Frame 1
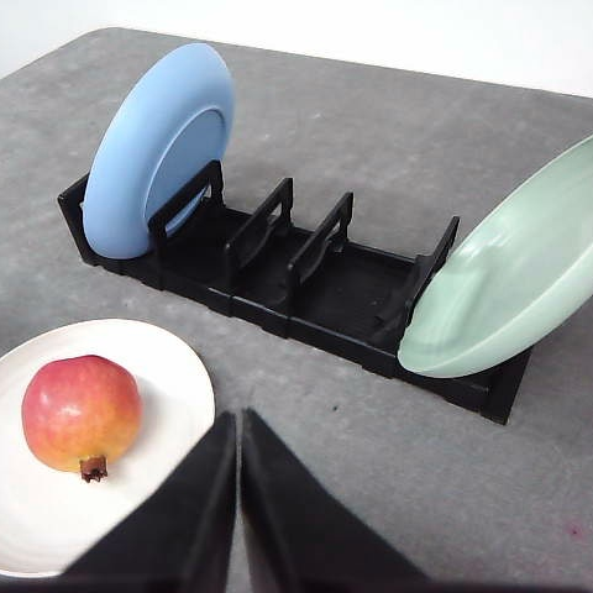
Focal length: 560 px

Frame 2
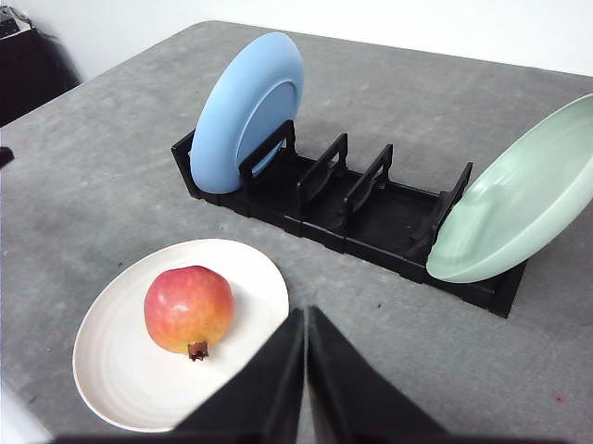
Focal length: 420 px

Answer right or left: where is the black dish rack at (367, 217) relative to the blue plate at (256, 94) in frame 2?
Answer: right
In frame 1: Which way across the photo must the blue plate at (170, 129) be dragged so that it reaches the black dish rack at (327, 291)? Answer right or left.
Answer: right
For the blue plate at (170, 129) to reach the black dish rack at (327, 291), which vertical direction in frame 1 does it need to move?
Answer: down
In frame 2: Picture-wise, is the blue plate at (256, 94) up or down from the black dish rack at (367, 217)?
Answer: up
